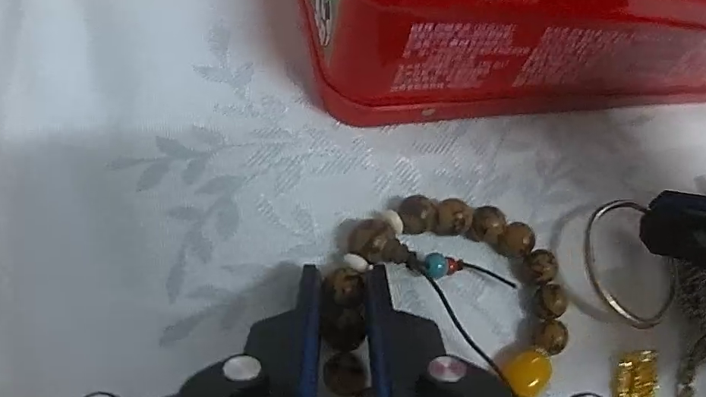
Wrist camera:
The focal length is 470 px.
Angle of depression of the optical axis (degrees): 64
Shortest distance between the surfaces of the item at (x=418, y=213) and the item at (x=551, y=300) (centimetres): 3.8
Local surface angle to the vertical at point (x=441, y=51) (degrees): 0
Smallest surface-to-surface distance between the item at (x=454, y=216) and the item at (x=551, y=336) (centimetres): 3.7
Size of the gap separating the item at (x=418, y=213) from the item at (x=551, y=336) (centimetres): 4.4
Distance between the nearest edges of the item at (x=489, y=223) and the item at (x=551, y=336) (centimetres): 2.9
